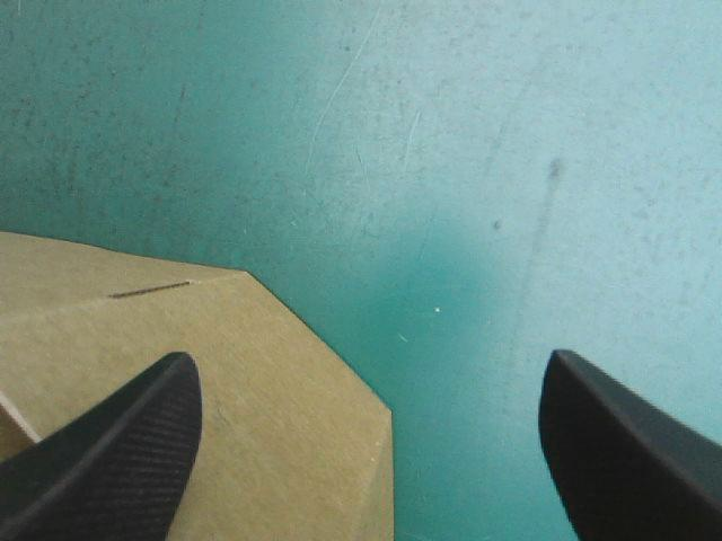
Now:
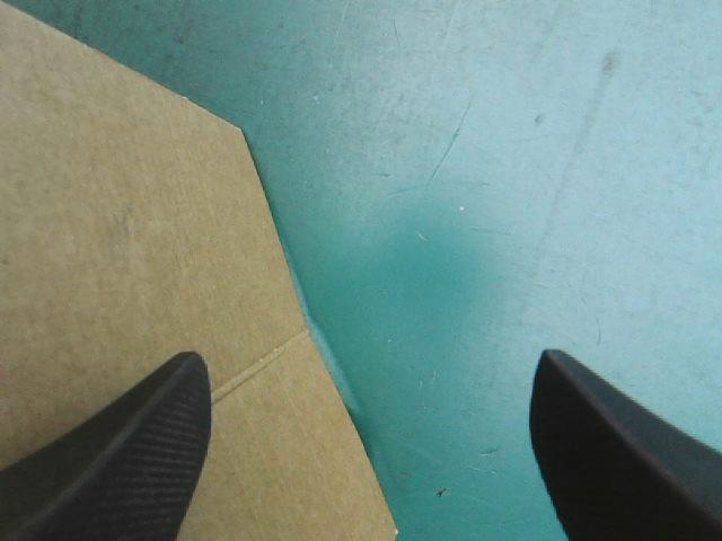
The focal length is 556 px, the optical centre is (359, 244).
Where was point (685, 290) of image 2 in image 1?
[653, 369]
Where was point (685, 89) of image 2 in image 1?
[627, 186]
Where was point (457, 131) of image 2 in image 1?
[425, 241]
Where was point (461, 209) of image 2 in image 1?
[438, 311]
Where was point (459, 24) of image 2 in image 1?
[415, 146]
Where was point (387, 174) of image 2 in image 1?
[366, 285]
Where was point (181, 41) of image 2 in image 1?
[167, 184]
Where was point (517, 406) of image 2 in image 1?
[512, 491]
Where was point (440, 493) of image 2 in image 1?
out of view
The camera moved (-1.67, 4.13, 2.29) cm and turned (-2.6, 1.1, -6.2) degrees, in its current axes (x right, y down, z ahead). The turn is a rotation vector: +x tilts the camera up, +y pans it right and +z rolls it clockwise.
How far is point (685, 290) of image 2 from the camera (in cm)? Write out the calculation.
Match in image 1: (653, 369)
Lens distortion: small
Corrected for the turn = (653, 369) rotated by (2.6, -1.1, 6.2) degrees = (623, 371)
Disparity in y = 371 - 290 = 81 px
Pixels from centre = 371 - 244 = 127 px
Depth = (focal length × move down - pixels from centre × move ahead) / disparity = (556 × 4.13 - 127 × 2.29) / 81 = (2296.28 - 290.83) / 81 = 2005.45 / 81 = 24.8 cm
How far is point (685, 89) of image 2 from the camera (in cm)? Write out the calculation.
Match in image 1: (627, 186)
Lens distortion: small
Corrected for the turn = (627, 186) rotated by (2.6, -1.1, 6.2) degrees = (621, 190)
Disparity in y = 190 - 89 = 101 px
Pixels from centre = 190 - 244 = -54 px
Depth = (focal length × move down - pixels from centre × move ahead) / disparity = (556 × 4.13 - (-54) × 2.29) / 101 = (2296.28 - (-123.66)) / 101 = 2419.94 / 101 = 24.0 cm
